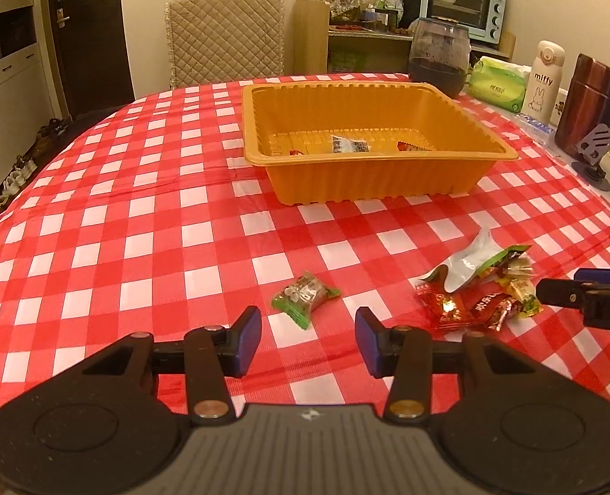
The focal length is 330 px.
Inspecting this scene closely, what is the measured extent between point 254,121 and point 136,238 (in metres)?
0.157

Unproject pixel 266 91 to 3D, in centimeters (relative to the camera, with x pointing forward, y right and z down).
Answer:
(39.2, -5.0, -19.8)

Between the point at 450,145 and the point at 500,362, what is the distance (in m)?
0.365

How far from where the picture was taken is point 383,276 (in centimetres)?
25.4

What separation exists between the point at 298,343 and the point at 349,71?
1.460 metres

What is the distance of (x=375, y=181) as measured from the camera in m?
0.300

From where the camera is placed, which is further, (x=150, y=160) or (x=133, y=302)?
(x=150, y=160)

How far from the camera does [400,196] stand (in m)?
0.328

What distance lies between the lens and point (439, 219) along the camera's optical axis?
0.305m

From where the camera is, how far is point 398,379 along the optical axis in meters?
0.072

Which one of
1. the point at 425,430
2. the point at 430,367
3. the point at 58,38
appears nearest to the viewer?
the point at 425,430

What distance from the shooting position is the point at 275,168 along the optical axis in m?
0.267

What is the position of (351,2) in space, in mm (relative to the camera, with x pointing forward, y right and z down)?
(1016, 176, -934)

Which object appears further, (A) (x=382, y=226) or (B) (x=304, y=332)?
(A) (x=382, y=226)

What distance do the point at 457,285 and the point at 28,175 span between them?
2570mm

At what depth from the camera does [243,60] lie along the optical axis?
1062 millimetres

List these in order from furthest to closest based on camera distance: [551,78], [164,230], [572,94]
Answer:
[551,78] > [572,94] > [164,230]

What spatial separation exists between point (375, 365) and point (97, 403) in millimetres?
78

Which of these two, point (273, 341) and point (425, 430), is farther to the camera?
point (273, 341)

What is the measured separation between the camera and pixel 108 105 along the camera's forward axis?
2.492 m

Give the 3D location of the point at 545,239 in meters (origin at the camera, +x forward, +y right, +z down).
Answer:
(0.286, 0.253, -0.005)

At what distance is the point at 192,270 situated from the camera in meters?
0.254

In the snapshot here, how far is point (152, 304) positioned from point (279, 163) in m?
0.144
